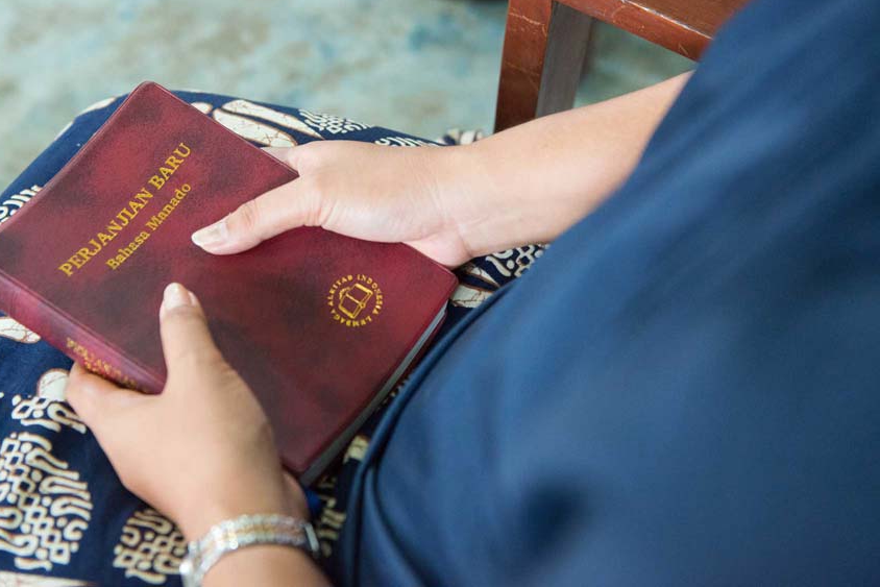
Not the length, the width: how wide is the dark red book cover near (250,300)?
About 11.1 cm across.
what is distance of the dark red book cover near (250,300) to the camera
I'd say 60.7 cm.
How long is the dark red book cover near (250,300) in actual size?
I'd guess 17.8 cm.
